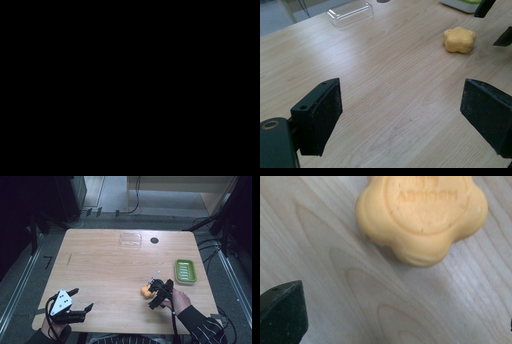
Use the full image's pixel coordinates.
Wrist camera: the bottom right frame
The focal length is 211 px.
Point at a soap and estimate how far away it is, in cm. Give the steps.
Position in the image: (421, 209)
Edges: (356, 216), (486, 216)
Span in the image = 486 − 356 = 130 px
True span ≈ 5.8 cm
Depth = focal length × true span / span in the image = 211 × 5.8 / 130 = 9.4 cm
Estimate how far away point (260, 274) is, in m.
0.12
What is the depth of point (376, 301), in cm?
12.4
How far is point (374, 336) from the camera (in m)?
0.13
